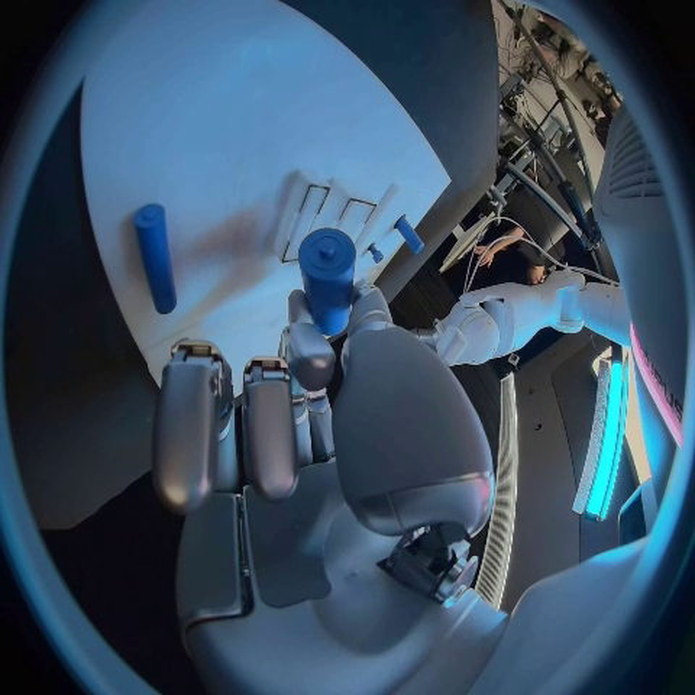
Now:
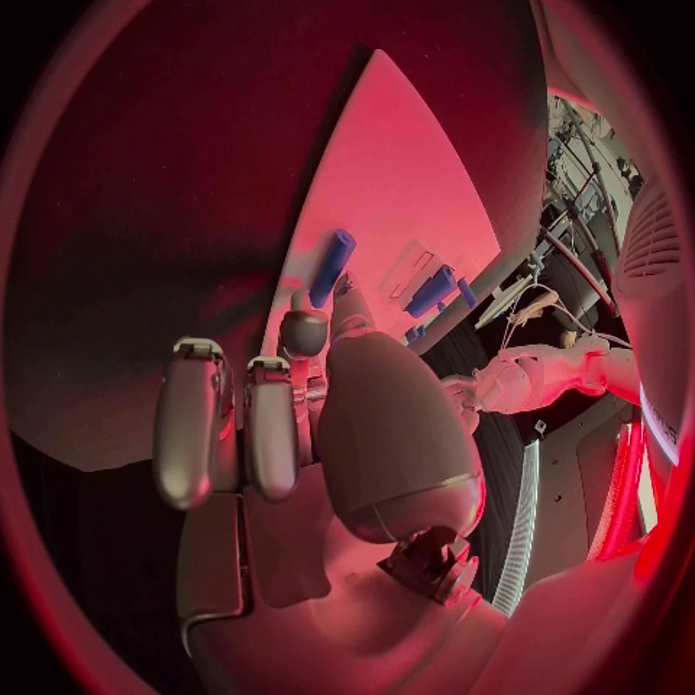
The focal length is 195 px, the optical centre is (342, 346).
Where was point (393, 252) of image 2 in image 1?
[262, 201]
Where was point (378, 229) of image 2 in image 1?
[215, 178]
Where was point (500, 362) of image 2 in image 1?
[462, 309]
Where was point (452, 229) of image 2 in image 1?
[361, 149]
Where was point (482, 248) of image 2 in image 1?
[423, 176]
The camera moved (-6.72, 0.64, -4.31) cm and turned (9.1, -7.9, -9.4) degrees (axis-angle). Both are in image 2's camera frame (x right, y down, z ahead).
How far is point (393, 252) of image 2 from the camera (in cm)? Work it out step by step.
In image 1: (262, 201)
Lens distortion: too large to triangulate
Depth ≈ 16.0 cm
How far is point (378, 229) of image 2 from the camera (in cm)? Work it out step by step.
In image 1: (215, 178)
Lens distortion: too large to triangulate
Depth ≈ 13.1 cm
